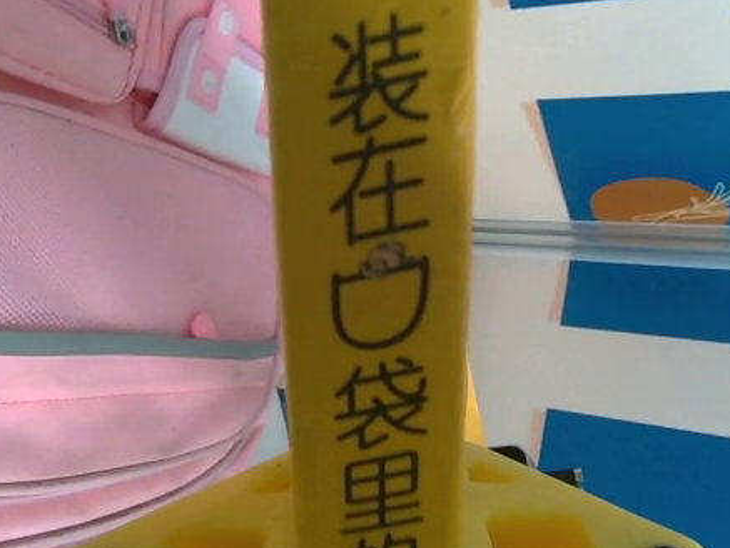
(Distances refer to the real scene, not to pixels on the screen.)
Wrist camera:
measured distance pixel (24,351) to pixel (565,356) ... 709 millimetres.
nearest to cam (pixel (129,413)|pixel (34,176)) ... Pixel (34,176).
depth at pixel (24,351) ... 249 millimetres.
pixel (430,492) depth (from camera) ... 54 millimetres.
distant one of pixel (20,535), pixel (565,356) ... Pixel (565,356).
